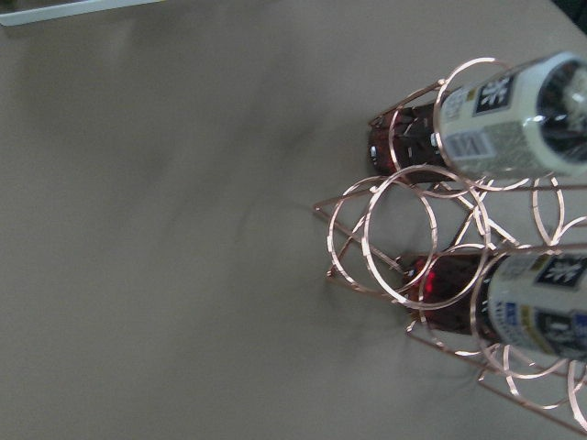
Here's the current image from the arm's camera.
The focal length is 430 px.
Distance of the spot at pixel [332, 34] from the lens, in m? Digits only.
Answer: 0.414
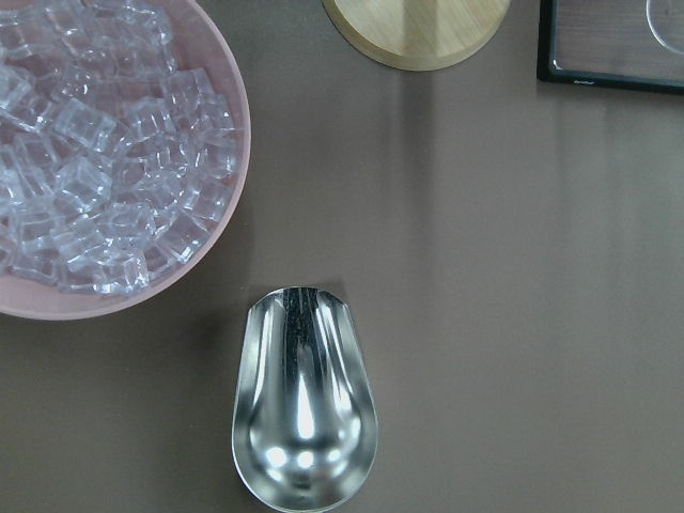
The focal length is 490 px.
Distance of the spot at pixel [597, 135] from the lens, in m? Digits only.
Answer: 0.392
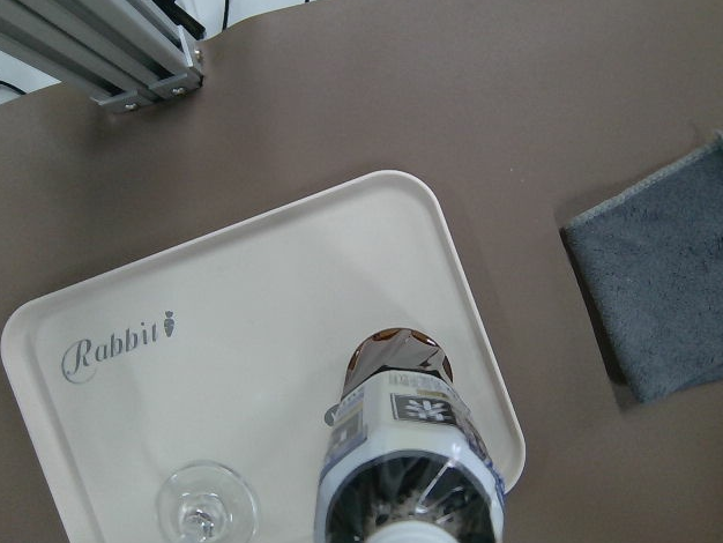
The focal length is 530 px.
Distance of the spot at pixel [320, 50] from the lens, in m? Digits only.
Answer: 0.345
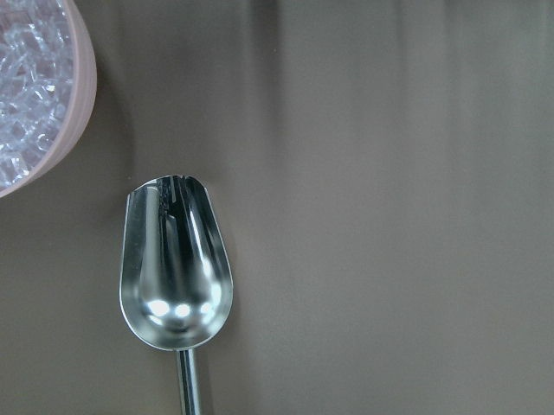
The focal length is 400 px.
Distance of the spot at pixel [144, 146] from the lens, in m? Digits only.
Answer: 0.360
